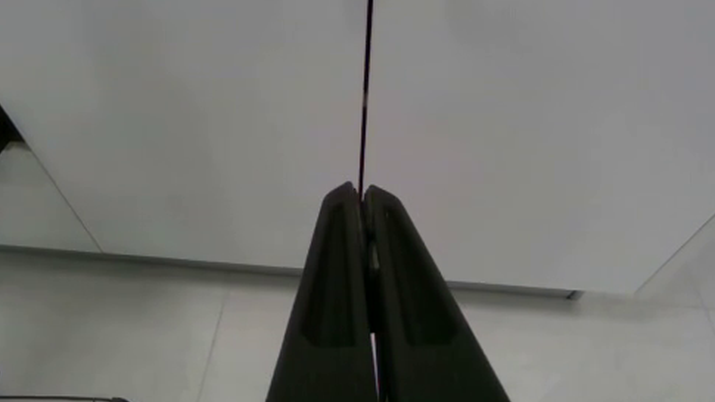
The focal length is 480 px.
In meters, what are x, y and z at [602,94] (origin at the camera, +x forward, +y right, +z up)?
(0.402, 0.195, 0.085)

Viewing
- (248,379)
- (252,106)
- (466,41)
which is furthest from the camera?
(248,379)

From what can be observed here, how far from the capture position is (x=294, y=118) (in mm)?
445

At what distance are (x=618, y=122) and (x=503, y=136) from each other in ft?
0.30

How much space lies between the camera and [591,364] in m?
0.70

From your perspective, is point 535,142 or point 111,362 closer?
point 535,142

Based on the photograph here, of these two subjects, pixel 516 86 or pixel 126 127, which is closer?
pixel 516 86

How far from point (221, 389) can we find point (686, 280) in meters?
0.73

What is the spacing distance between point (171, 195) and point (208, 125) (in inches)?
5.20

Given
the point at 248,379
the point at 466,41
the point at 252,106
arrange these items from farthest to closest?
the point at 248,379, the point at 252,106, the point at 466,41

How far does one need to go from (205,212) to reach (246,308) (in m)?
0.22

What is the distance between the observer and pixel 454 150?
0.46 m

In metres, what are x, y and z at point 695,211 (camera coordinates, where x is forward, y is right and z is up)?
(0.497, 0.333, -0.011)

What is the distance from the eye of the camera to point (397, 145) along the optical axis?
1.509 ft

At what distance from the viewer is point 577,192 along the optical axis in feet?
1.60

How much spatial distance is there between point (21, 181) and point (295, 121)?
0.37 m

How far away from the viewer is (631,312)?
75.2cm

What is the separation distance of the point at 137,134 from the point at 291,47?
0.20m

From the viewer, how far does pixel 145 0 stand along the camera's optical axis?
36.9 centimetres

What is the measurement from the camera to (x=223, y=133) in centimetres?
46.9

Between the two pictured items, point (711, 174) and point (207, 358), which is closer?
point (711, 174)

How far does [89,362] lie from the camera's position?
671 millimetres

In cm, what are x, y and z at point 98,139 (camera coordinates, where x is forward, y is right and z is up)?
(49.3, -27.2, 6.5)
